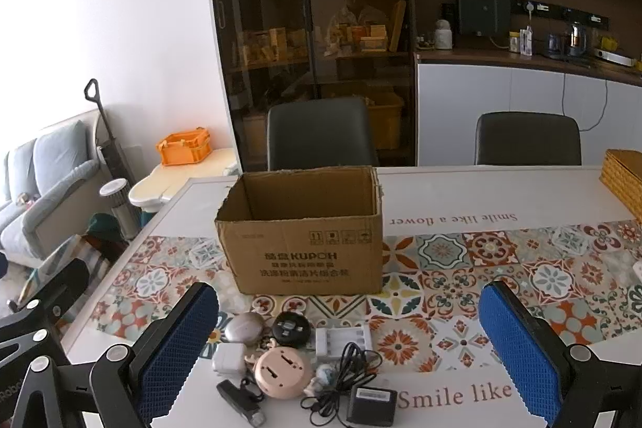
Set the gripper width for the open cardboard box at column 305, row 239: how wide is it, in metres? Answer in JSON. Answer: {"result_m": 0.227}
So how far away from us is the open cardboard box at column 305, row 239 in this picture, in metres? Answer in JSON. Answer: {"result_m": 0.419}
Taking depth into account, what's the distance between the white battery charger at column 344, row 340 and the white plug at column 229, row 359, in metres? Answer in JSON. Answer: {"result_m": 0.155}
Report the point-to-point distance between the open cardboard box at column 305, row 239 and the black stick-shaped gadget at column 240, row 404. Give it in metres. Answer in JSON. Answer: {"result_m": 0.229}
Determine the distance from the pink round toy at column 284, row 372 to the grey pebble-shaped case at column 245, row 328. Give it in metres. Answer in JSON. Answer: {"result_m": 0.098}
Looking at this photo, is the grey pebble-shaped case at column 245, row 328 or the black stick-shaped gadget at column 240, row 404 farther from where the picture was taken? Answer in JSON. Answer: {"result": "grey pebble-shaped case"}
